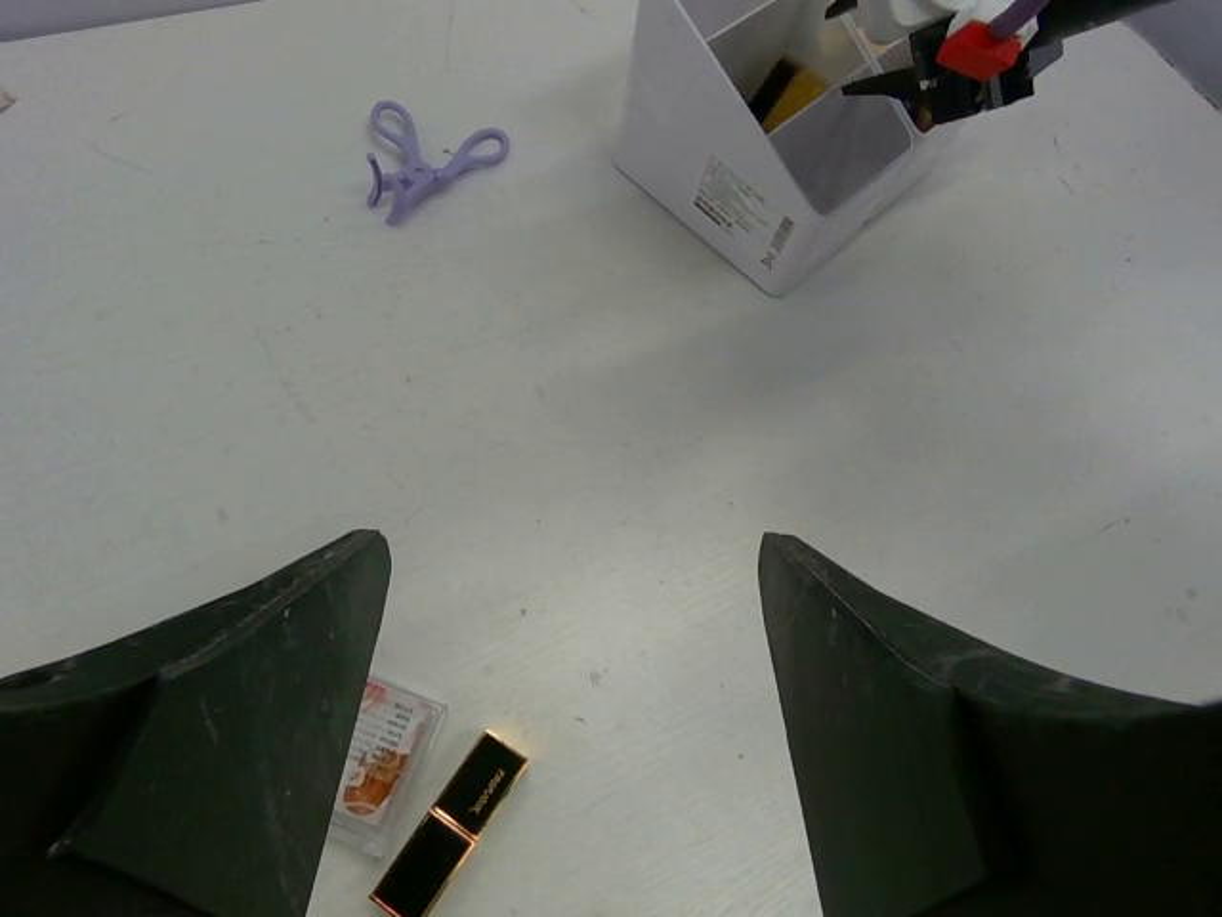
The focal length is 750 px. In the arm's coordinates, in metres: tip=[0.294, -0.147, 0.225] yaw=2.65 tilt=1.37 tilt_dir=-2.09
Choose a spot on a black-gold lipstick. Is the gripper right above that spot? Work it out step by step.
Black-gold lipstick: pixel (440, 845)
Spot straight below the gripper: (519, 721)
Error right in the image ≈ -0.029 m
Error up in the image ≈ -0.050 m
Image right, in the arm's axes = (cos(yaw), sin(yaw)) = (cos(2.65), sin(2.65)) = (-0.882, 0.472)
Image up, in the arm's axes = (-sin(yaw), cos(yaw)) = (-0.472, -0.882)
Move = error right × image right + error up × image up = -0.029 × (-0.882, 0.472) + (-0.050) × (-0.472, -0.882) = (0.049, 0.030) m
New position = tip + move = (0.294, -0.147) + (0.049, 0.030) = (0.343, -0.117) m
Distance to move = √(0.049² + 0.030²) = 0.057 m
Lined up (within 0.02 m)? 0.057 ≥ 0.02, so no
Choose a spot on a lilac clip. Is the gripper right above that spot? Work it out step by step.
Lilac clip: pixel (417, 180)
Spot straight below the gripper: (519, 721)
Error right in the image ≈ -0.078 m
Error up in the image ≈ 0.295 m
Image right, in the arm's axes = (cos(yaw), sin(yaw)) = (cos(2.65), sin(2.65)) = (-0.882, 0.472)
Image up, in the arm's axes = (-sin(yaw), cos(yaw)) = (-0.472, -0.882)
Move = error right × image right + error up × image up = -0.078 × (-0.882, 0.472) + 0.295 × (-0.472, -0.882) = (-0.070, -0.297) m
New position = tip + move = (0.294, -0.147) + (-0.070, -0.297) = (0.224, -0.444) m
Distance to move = √((-0.070)² + (-0.297)²) = 0.305 m
Lined up (within 0.02 m)? 0.305 ≥ 0.02, so no
